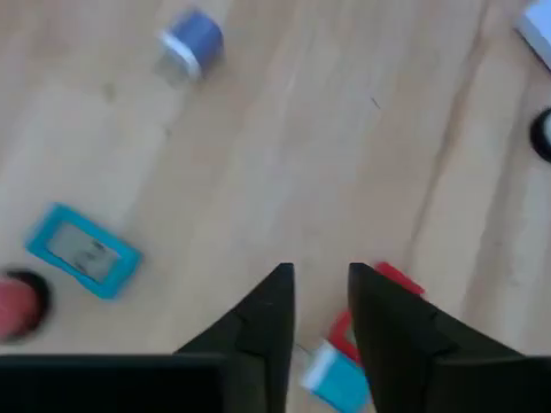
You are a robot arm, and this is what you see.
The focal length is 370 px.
Which side edge of the frame is the red-capped hourglass closest to: left or right? -> left
Hit the red-capped hourglass sideways toward the nearest side edge of the frame. Which way is that, right or left? -> left
